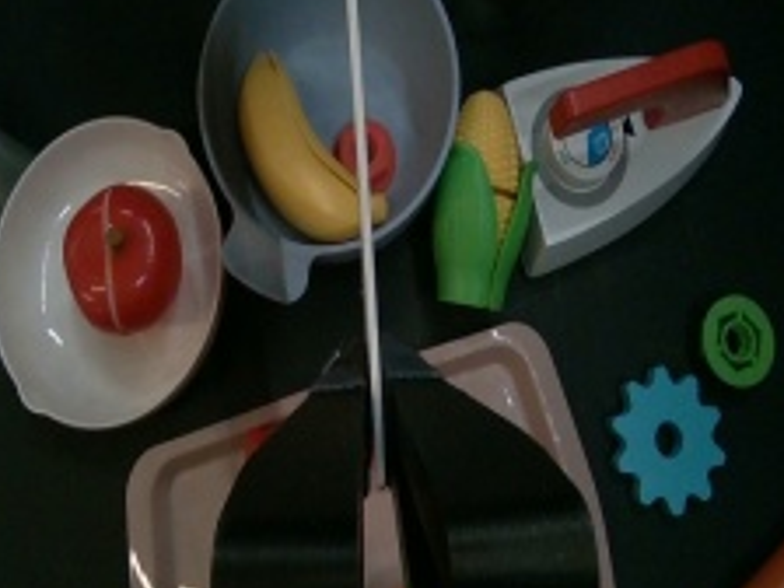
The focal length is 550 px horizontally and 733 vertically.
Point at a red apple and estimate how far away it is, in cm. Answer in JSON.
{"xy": [127, 253], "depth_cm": 26.0}
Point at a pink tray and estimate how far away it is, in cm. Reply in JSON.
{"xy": [183, 484], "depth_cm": 28.6}
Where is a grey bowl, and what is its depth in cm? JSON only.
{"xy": [334, 64], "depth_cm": 31.2}
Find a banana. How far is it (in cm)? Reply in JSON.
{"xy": [292, 152], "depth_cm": 27.7}
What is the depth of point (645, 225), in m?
0.297
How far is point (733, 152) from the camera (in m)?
0.301
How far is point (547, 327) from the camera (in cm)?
29.0
